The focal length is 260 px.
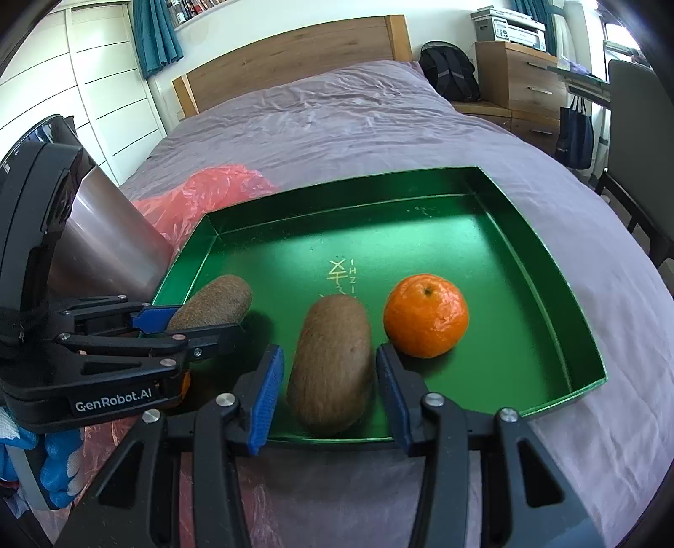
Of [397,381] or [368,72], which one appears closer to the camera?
[397,381]

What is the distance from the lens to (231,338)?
0.143 meters

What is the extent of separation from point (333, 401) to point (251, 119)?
111.7 centimetres

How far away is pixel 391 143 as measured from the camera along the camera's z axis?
1.220 feet

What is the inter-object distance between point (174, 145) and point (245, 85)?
2.089 feet

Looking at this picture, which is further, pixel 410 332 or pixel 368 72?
pixel 368 72

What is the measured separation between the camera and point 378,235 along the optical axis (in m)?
0.217

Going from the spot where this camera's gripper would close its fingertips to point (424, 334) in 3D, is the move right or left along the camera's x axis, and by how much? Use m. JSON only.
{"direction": "right", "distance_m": 0.044}

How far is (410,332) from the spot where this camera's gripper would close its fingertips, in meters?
0.041

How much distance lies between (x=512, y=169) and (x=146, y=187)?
86.4 centimetres

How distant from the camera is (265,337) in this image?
0.555 ft

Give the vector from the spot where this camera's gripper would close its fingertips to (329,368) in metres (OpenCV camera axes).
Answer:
(-0.001, -0.006, -0.039)

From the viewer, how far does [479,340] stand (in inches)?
5.17

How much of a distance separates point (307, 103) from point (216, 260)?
96.1 centimetres

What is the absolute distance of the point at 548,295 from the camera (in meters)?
0.124

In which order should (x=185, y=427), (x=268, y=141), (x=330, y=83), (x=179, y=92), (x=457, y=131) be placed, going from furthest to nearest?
(x=179, y=92), (x=330, y=83), (x=268, y=141), (x=457, y=131), (x=185, y=427)

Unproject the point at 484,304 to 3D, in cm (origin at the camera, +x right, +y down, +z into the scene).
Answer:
(10.0, 1.4, 14.6)

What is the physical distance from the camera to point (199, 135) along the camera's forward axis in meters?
1.015

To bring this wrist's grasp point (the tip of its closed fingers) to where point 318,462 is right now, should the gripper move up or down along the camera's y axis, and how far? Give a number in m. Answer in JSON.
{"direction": "down", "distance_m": 0.052}

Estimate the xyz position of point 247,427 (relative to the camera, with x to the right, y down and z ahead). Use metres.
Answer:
(-0.025, 0.044, 0.068)

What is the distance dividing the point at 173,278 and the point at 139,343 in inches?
5.37

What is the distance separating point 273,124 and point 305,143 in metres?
0.352

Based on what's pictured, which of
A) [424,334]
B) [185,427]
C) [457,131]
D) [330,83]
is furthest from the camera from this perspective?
[330,83]

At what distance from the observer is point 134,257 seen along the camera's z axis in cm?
18.1

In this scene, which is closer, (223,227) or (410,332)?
(410,332)

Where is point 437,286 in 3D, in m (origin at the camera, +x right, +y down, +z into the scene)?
(0.053, 0.002, 0.120)

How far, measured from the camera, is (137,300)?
18.5cm
